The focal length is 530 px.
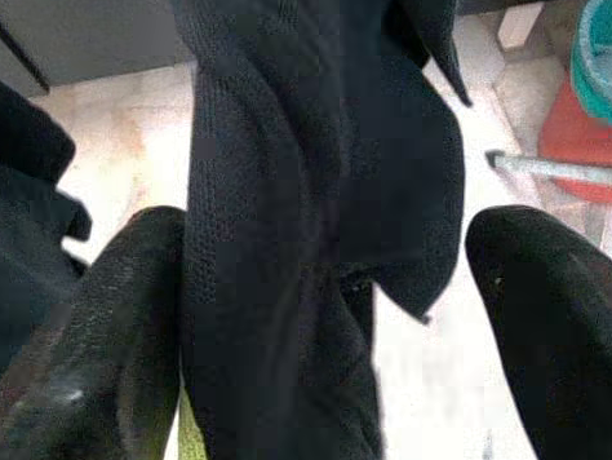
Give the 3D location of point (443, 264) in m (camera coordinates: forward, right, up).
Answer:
(0.152, 0.039, -0.010)

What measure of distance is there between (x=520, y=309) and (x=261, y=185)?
1.78 inches

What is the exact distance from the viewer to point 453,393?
2.545ft

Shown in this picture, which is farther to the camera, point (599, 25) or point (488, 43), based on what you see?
point (488, 43)

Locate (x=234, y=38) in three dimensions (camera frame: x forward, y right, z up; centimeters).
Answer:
(6.7, -0.9, 2.5)

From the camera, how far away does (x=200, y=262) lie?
6.9 centimetres

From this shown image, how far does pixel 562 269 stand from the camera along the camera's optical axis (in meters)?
0.073

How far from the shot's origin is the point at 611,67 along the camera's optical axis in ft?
2.405

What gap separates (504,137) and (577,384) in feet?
3.013

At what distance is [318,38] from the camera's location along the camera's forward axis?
74 millimetres

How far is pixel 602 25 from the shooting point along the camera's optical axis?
27.69 inches

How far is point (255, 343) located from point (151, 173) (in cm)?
90.7

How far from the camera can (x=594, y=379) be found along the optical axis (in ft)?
0.207

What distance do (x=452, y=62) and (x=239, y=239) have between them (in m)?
0.113

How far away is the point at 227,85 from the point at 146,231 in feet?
0.085

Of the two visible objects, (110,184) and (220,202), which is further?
(110,184)

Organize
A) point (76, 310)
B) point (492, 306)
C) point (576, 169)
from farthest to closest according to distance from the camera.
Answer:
point (576, 169) > point (492, 306) > point (76, 310)

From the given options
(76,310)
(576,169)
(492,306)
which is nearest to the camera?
(76,310)

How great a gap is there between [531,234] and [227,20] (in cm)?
5.7

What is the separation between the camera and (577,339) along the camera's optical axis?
66mm

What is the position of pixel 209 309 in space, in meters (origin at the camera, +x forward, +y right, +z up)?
(0.069, -0.013, -0.010)

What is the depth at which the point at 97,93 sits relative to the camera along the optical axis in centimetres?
99.2

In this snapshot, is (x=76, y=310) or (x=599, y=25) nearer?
(x=76, y=310)
